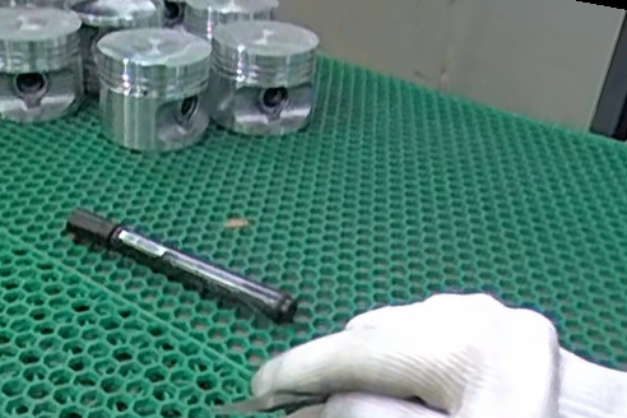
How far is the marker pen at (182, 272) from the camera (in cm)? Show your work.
Edge pixels: (67, 217), (294, 313)
Physical size across the line of sight ≈ 13.5 cm
Size in the image = √((294 − 67)² + (313 − 217)²) = 246 px
Focal length ≈ 770 px
Distance = focal length × physical size / size in the image = 770 × 13.5 / 246 = 42.3 cm
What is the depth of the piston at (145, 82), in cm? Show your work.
Edge pixels: (152, 27), (152, 152)
Physical size across the line of sight ≈ 9.3 cm
Size in the image = 152 − 27 = 125 px
Distance = focal length × physical size / size in the image = 770 × 9.3 / 125 = 57.3 cm
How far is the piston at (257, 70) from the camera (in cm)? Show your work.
Edge pixels: (264, 20), (264, 135)
Physical size across the line of sight ≈ 9.0 cm
Size in the image = 135 − 20 = 115 px
Distance = focal length × physical size / size in the image = 770 × 9.0 / 115 = 60.3 cm
